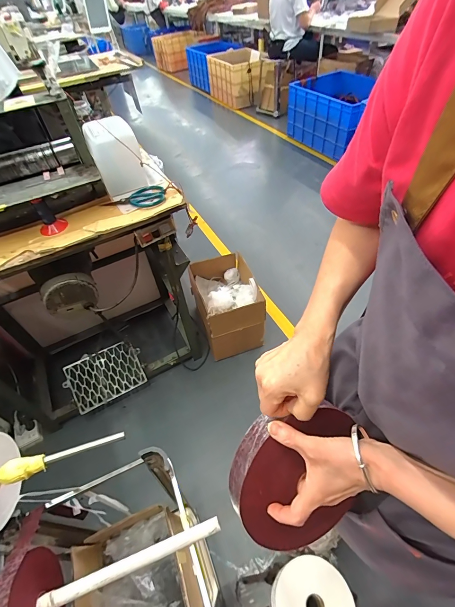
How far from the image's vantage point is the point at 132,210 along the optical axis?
799 mm

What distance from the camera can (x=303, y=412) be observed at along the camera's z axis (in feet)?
1.024

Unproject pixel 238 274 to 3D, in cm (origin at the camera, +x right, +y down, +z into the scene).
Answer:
(5.4, -14.5, 150.4)

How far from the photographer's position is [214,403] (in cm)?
133.9

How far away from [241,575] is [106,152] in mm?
1282

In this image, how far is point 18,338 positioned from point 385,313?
4.999 feet

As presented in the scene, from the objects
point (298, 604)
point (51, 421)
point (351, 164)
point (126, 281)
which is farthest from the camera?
point (126, 281)

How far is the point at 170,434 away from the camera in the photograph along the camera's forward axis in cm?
124.0

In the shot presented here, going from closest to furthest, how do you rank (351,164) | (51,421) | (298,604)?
1. (351,164)
2. (298,604)
3. (51,421)

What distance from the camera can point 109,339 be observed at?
1.593m

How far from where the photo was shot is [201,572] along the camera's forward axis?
88.0cm

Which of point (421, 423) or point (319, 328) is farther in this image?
point (319, 328)

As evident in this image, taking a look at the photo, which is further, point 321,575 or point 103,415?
point 103,415

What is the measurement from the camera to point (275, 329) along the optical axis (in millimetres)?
1448

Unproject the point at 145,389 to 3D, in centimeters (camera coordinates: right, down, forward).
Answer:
(-37.2, 38.9, 134.6)

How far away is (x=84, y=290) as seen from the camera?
84.5 cm

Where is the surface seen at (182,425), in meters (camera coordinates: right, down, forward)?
(-0.193, 0.521, 1.271)

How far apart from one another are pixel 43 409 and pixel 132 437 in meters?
0.394

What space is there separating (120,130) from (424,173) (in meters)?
0.790

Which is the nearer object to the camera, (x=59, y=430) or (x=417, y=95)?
(x=417, y=95)

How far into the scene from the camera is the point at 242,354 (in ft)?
4.676

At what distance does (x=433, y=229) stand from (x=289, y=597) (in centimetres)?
86.1

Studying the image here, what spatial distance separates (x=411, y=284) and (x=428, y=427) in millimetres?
110
